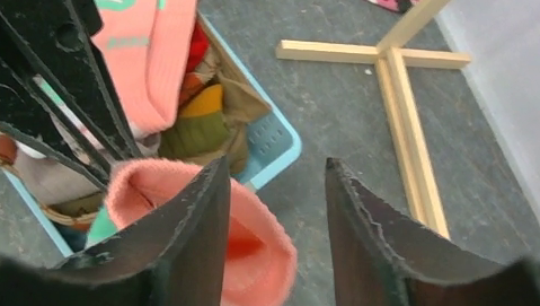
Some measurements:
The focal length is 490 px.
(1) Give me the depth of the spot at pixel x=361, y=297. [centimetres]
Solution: 8.8
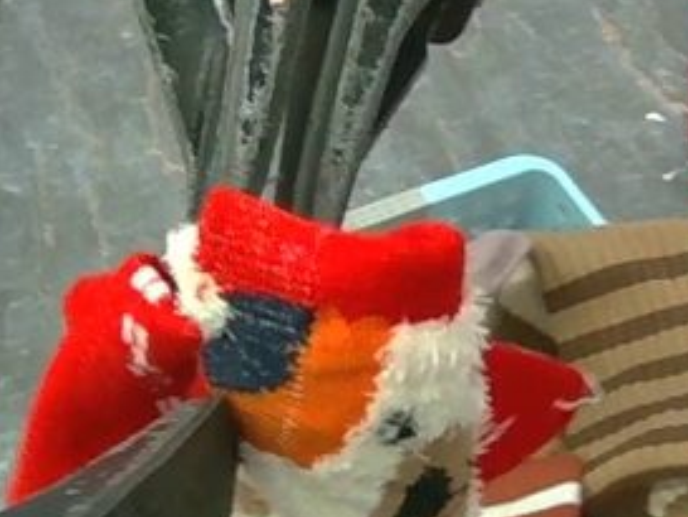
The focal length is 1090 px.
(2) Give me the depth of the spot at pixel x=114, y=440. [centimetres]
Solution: 16.0
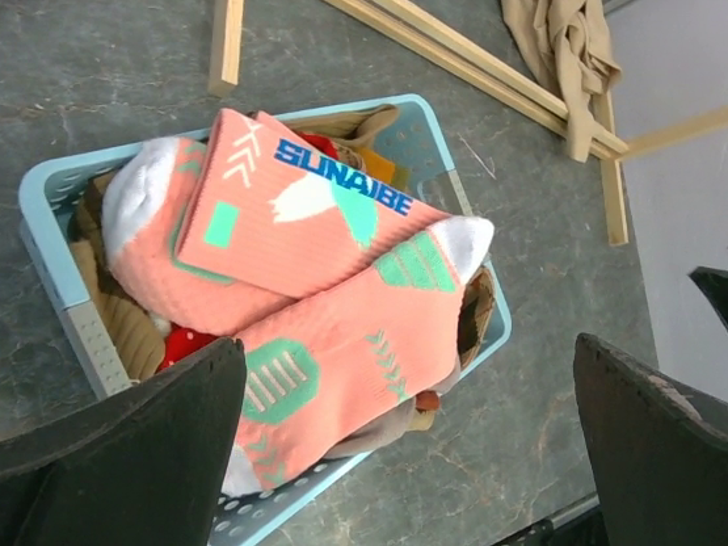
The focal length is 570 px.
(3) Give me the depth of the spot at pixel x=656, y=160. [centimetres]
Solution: 85.8
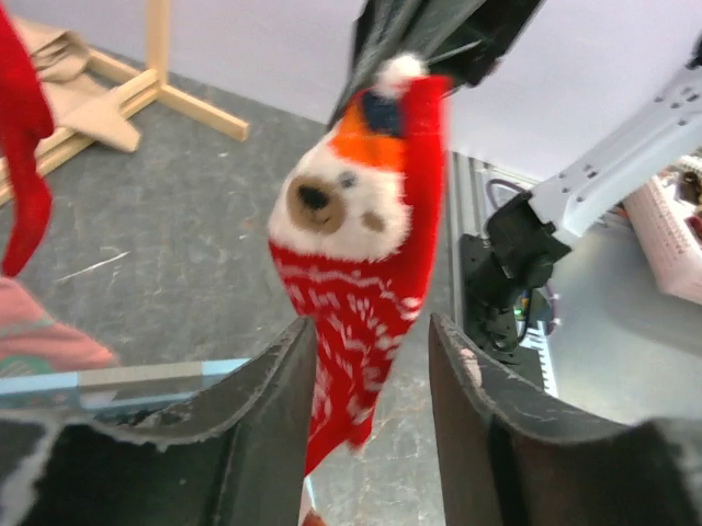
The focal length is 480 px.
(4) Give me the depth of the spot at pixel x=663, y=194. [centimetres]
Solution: 74.9
